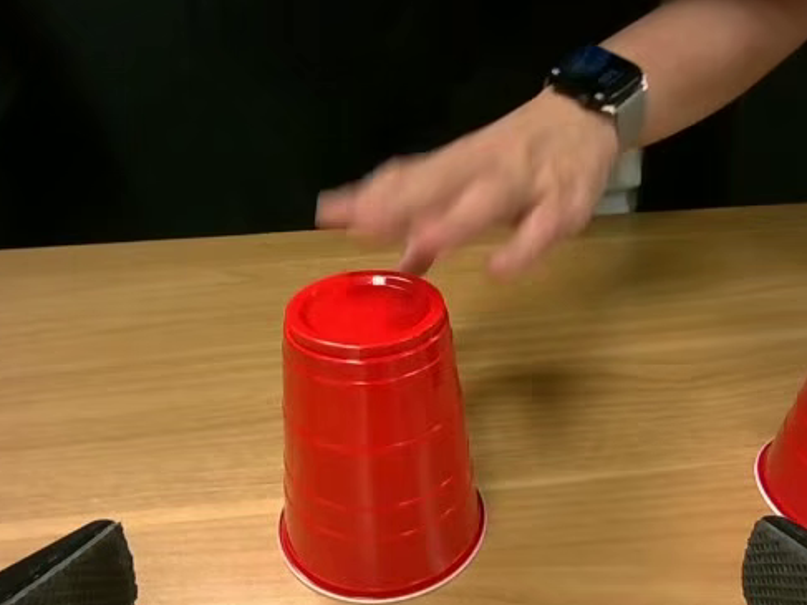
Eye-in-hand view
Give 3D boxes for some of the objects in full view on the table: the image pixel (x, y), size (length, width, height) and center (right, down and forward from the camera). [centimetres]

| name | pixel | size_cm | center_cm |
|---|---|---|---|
| red plastic cup | [383, 503] | [7.3, 7.3, 11.0] | [-1.3, 5.9, 26.2] |

